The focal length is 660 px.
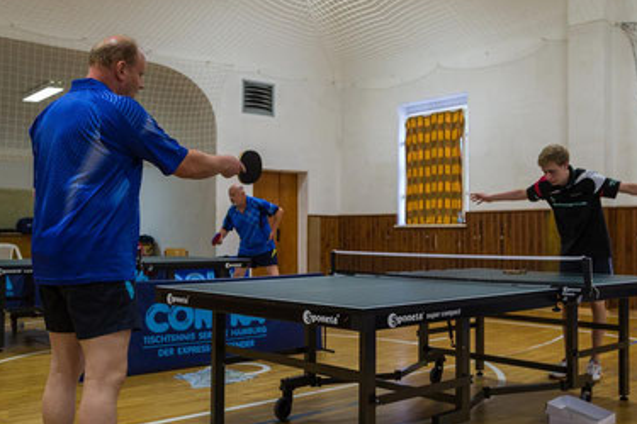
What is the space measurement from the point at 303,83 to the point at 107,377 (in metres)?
12.2

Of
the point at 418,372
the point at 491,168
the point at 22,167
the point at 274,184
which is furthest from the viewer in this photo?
the point at 22,167

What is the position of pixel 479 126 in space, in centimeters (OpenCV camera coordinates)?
(301, -159, 1217)

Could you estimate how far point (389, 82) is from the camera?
1377 cm

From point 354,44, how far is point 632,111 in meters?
5.71

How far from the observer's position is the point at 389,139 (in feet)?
45.0

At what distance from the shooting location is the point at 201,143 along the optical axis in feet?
44.0

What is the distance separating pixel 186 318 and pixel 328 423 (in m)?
2.38

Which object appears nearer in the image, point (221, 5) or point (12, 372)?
point (12, 372)

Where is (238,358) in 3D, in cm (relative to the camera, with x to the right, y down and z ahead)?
(-46, 85, 379)

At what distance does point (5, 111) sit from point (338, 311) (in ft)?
52.6

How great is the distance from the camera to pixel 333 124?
14676 mm

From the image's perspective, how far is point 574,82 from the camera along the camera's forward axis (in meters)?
10.5

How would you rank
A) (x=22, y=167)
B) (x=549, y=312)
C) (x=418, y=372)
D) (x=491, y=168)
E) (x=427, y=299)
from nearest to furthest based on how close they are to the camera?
(x=427, y=299) → (x=418, y=372) → (x=549, y=312) → (x=491, y=168) → (x=22, y=167)

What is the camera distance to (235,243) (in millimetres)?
13002

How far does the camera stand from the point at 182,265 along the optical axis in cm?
735

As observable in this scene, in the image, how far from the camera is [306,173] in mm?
14301

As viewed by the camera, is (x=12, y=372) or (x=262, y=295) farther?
(x=12, y=372)

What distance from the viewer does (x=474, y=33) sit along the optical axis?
12.1 m

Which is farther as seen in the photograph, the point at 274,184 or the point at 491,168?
the point at 274,184

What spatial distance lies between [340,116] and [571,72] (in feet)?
18.3

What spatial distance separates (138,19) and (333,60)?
434 centimetres

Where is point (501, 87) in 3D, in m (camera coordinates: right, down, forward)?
(3.33, -2.26, 11.86)
